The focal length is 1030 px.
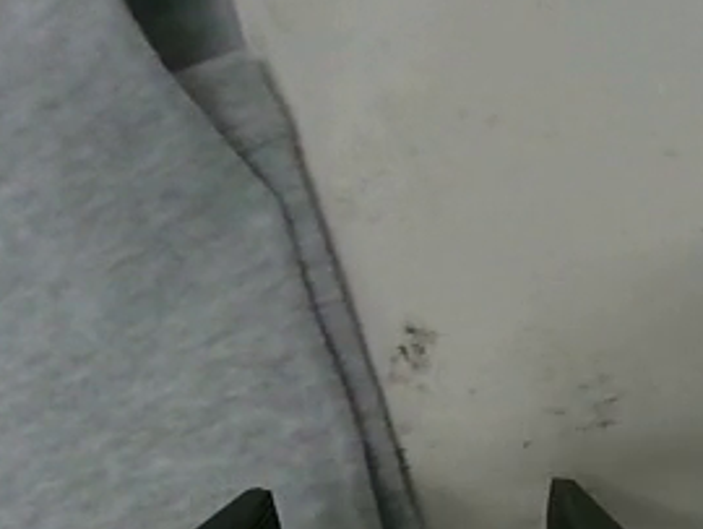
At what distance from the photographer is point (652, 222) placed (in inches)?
5.26

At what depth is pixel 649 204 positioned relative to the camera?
0.439 feet

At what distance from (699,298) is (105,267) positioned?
0.113 metres

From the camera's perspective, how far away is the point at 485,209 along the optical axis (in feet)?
0.488

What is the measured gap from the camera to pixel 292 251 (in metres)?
0.170

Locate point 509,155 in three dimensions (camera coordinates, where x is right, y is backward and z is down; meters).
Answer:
(0.022, -0.145, -0.015)

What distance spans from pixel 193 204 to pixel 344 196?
0.104 ft

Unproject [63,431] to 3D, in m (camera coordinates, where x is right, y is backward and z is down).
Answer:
(-0.059, -0.215, 0.035)

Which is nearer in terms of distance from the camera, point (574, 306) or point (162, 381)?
point (574, 306)

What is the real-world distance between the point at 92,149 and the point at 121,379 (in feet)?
0.143

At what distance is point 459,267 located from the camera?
153 mm

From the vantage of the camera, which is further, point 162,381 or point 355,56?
point 162,381

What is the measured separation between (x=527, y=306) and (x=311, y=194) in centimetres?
4.2

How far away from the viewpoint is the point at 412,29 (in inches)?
5.99

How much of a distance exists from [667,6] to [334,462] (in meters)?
0.088

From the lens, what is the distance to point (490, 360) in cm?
15.1

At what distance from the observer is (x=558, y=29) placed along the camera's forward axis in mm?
139

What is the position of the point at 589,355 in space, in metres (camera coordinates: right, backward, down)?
(0.034, -0.142, 0.013)

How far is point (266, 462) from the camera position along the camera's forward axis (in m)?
0.181

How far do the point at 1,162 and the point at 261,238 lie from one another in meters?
0.066
